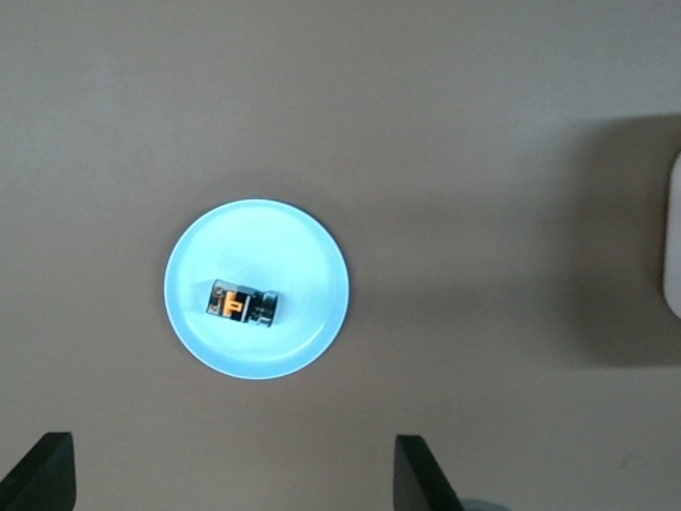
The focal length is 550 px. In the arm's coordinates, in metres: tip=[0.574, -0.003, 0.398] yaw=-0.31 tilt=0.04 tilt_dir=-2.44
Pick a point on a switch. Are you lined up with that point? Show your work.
Switch: pixel (239, 302)
Where the gripper would land: (267, 272)
Gap right in the image ≈ -0.027 m
Gap up in the image ≈ -0.024 m
Image right, in the arm's axes = (cos(yaw), sin(yaw)) = (cos(-0.31), sin(-0.31)) = (0.952, -0.305)
Image up, in the arm's axes = (-sin(yaw), cos(yaw)) = (0.305, 0.952)
Move = gap right × image right + gap up × image up = -0.027 × (0.952, -0.305) + (-0.024) × (0.305, 0.952) = (-0.033, -0.015) m
Target = tip + move = (0.574, -0.003) + (-0.033, -0.015) = (0.541, -0.018) m
Distance to move = √((-0.033)² + (-0.015)²) = 0.036 m
Lined up (within 0.02 m)? 0.036 ≥ 0.02, so no
